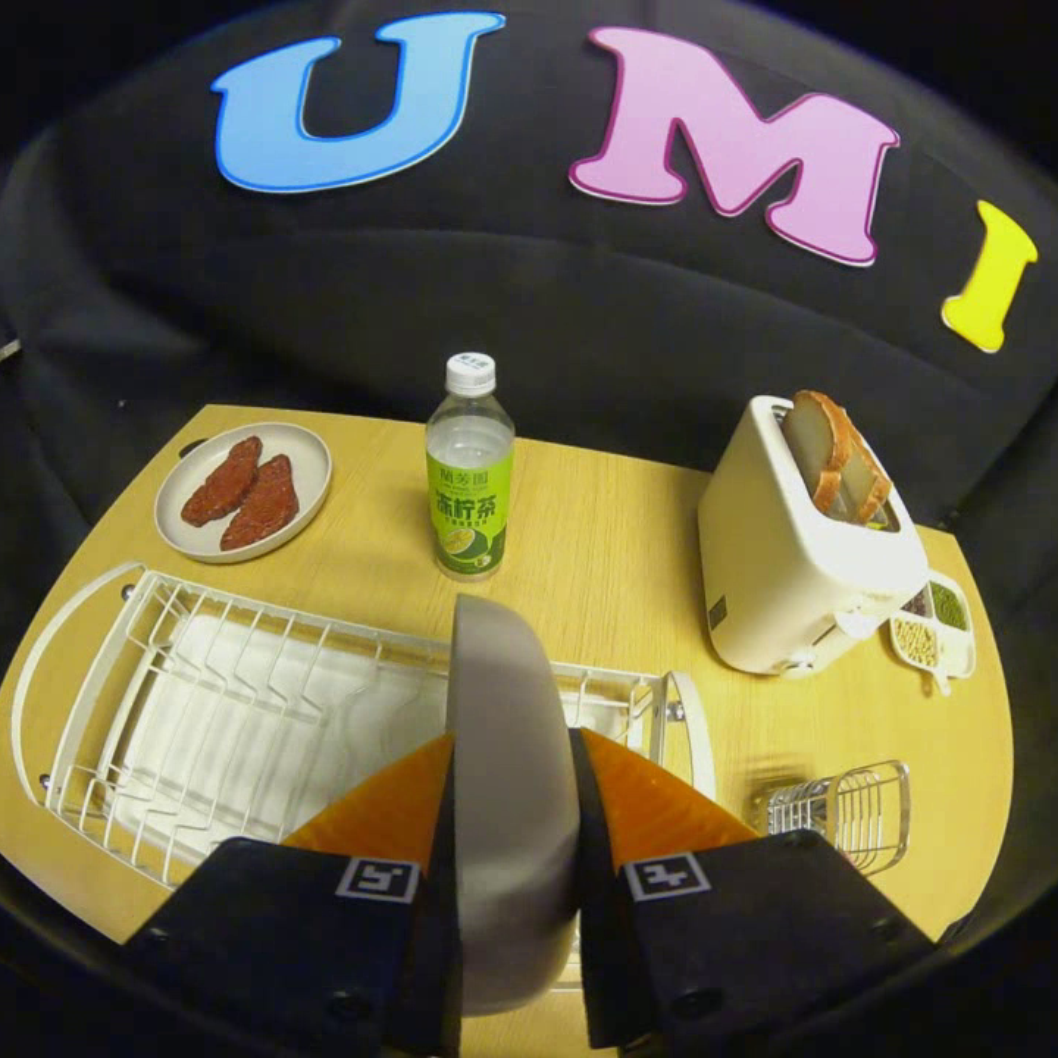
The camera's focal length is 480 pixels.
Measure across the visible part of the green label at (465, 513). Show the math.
Physical span ≈ 5.3 cm
Edge pixels: (430, 513), (506, 514)
Span in the image = √((506 − 430)² + (514 − 513)²) = 76 px
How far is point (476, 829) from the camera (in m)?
0.083
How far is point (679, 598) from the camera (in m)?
0.403
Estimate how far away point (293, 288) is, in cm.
42.1
